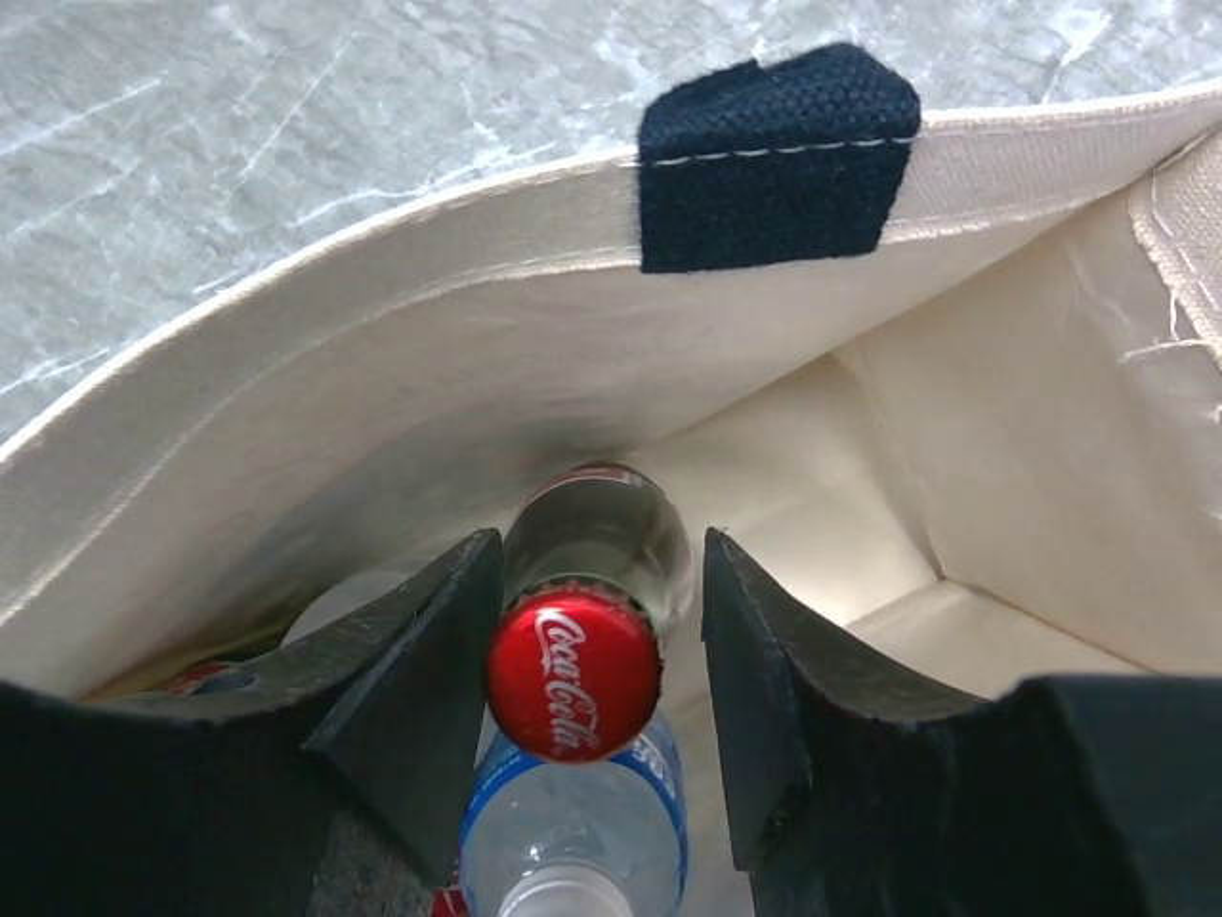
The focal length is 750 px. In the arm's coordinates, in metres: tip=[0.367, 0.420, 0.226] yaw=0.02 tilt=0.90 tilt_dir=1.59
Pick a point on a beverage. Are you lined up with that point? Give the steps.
Beverage: at (562, 839)
Going straight down, the gripper lands at: (598, 547)
Offset right in the image ~ -0.011 m
Offset up in the image ~ -0.075 m
Image right, in the arm's axes = (cos(yaw), sin(yaw)) = (cos(0.02), sin(0.02)) = (1.000, 0.020)
Image up, in the arm's axes = (-sin(yaw), cos(yaw)) = (-0.020, 1.000)
Move = offset right * image right + offset up * image up = -0.011 * (1.000, 0.020) + (-0.075) * (-0.020, 1.000) = (-0.009, -0.075) m
Goal = tip + move = (0.367, 0.420) + (-0.009, -0.075) = (0.358, 0.345) m
Distance to move = sqrt((-0.009)**2 + (-0.075)**2) = 0.076 m
Lined up (within 0.02 m)? 0.076 >= 0.02, so no
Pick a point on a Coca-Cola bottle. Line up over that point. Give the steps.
Coca-Cola bottle: at (562, 696)
Going straight down, the gripper lands at: (598, 547)
Offset right in the image ~ -0.003 m
Offset up in the image ~ -0.018 m
Image right, in the arm's axes = (cos(yaw), sin(yaw)) = (cos(0.02), sin(0.02)) = (1.000, 0.020)
Image up, in the arm's axes = (-sin(yaw), cos(yaw)) = (-0.020, 1.000)
Move = offset right * image right + offset up * image up = -0.003 * (1.000, 0.020) + (-0.018) * (-0.020, 1.000) = (-0.003, -0.018) m
Goal = tip + move = (0.367, 0.420) + (-0.003, -0.018) = (0.364, 0.402) m
Distance to move = sqrt((-0.003)**2 + (-0.018)**2) = 0.018 m
Lined up before moving (within 0.02 m)? 0.018 < 0.02, so yes
